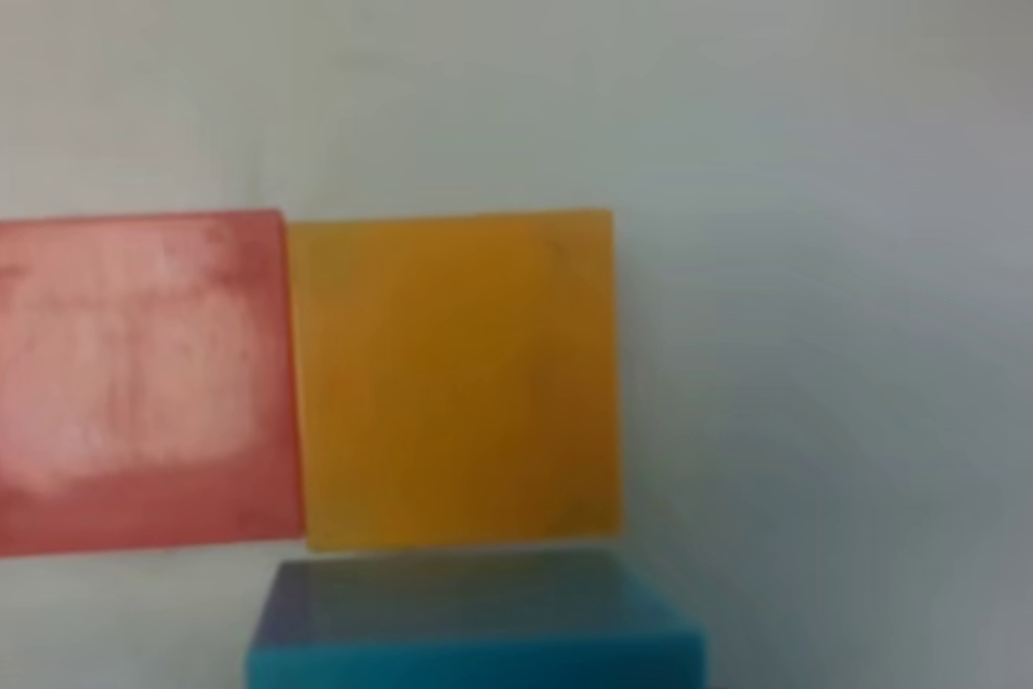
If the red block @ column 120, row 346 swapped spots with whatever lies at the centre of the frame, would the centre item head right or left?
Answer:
left
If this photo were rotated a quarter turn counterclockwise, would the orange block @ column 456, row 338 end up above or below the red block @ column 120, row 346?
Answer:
above
